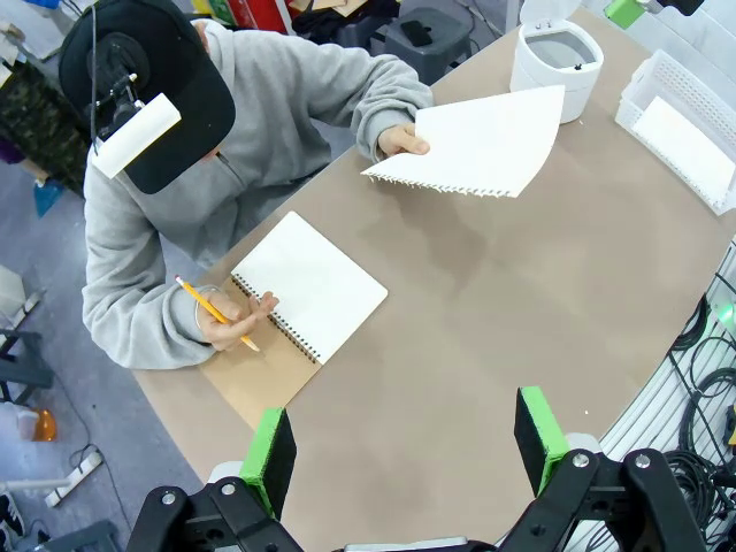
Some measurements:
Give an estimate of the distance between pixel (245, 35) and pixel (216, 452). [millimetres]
About 643 millimetres
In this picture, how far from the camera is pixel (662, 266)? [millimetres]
About 545 millimetres
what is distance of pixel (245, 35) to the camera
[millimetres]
About 552 millimetres
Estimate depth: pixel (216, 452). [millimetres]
About 561 millimetres
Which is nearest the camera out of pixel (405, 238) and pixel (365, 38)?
Pixel (405, 238)
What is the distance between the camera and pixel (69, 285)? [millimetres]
About 1693 millimetres
